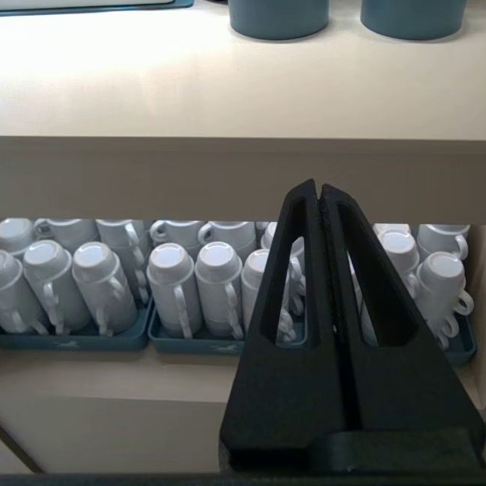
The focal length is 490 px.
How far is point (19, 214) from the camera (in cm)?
48.5
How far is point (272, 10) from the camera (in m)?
0.537
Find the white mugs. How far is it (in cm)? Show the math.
Location: (94, 281)
Opposite edges: (82, 297), (126, 277)
Size in the image = sqrt((126 - 82)^2 + (297 - 277)^2) = 48 px
Real size ≈ 7.4 cm
Distance = focal length * real size / size in the image = 490 * 7.4 / 48 = 75.5 cm
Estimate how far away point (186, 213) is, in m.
0.473
